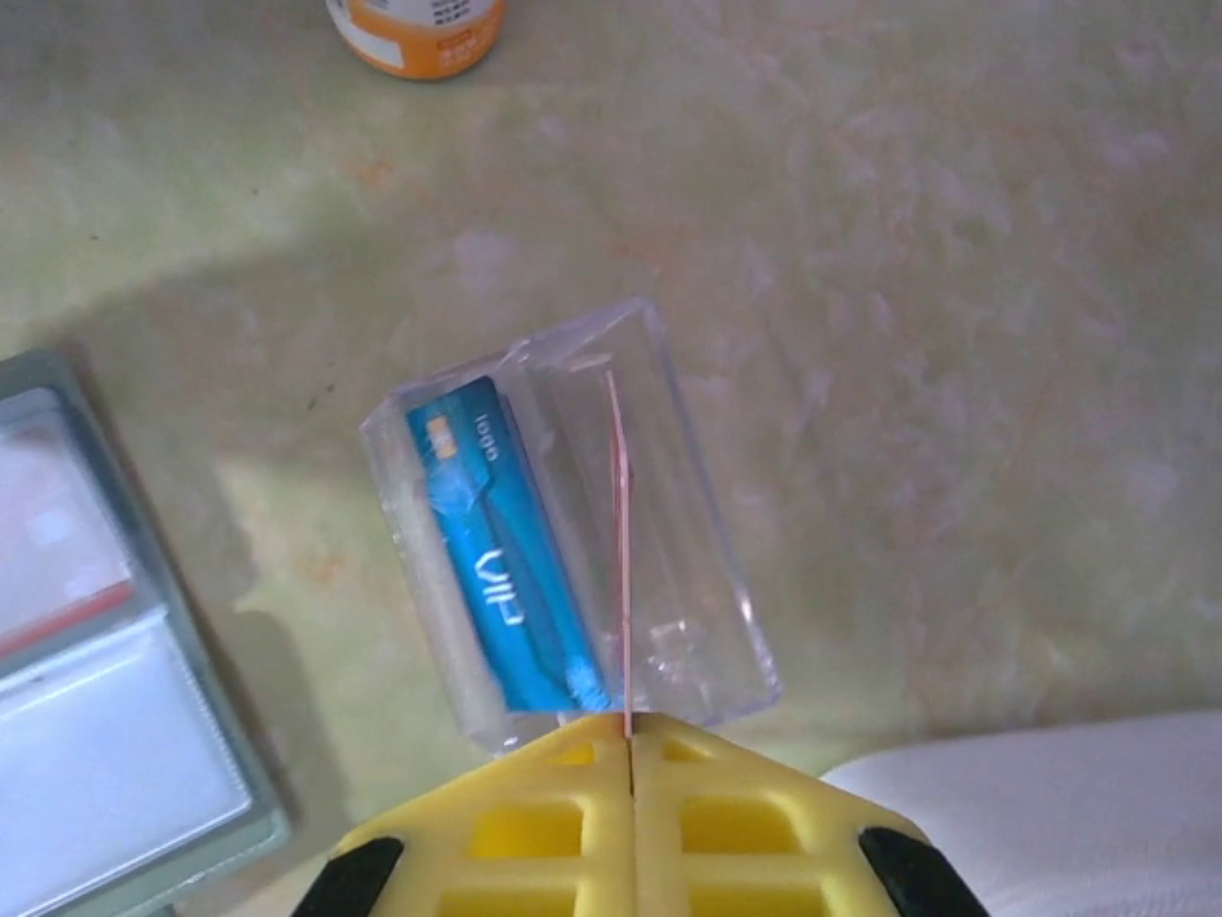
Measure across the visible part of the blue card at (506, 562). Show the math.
Actual size ~ 9.0 cm
Edges: (447, 393), (558, 710)
Size in pixels = sqrt((558 - 447)**2 + (710 - 393)**2) = 336 px
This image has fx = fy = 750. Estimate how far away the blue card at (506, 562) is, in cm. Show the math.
Depth = focal length * actual size / size in pixels = 750 * 9.0 / 336 = 20.1 cm
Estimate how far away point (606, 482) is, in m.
0.18
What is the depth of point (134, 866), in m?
0.21
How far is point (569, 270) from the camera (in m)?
0.24
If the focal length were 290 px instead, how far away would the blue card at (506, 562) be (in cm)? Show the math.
Depth = focal length * actual size / size in pixels = 290 * 9.0 / 336 = 7.8 cm
